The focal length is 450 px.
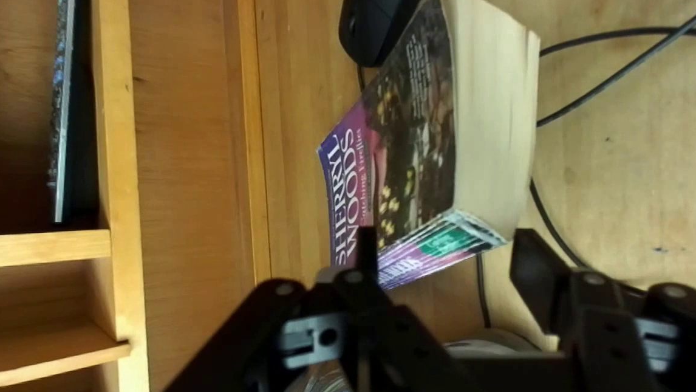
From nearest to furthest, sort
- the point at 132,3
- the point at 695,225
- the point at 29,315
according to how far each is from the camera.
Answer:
1. the point at 695,225
2. the point at 29,315
3. the point at 132,3

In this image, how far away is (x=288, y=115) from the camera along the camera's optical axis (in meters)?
0.438

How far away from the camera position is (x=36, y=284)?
38.7 centimetres

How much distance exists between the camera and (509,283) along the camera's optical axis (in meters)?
0.247

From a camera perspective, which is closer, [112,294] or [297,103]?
[112,294]

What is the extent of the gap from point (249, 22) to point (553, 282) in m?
0.449

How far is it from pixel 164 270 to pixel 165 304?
3.3 centimetres

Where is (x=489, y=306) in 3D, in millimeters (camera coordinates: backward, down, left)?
(-258, 65, -83)

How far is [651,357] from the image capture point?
0.369 feet

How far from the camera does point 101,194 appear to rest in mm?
311

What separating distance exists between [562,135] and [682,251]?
74mm

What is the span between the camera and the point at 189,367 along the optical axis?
0.295 feet

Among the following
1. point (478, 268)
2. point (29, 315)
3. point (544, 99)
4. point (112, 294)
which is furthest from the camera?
point (29, 315)

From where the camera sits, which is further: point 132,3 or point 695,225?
point 132,3

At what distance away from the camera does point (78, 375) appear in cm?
37.6

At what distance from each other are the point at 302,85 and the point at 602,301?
34.9cm

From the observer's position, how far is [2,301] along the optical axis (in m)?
0.372

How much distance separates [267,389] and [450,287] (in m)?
0.201

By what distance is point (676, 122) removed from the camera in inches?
7.14

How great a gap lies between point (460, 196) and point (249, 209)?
1.165 ft

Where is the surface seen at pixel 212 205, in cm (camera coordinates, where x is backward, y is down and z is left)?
(-48.3, 1.0, 14.5)

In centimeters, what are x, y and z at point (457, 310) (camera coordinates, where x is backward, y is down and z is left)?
(-27.6, 7.2, -6.9)

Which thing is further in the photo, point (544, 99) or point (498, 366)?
point (544, 99)
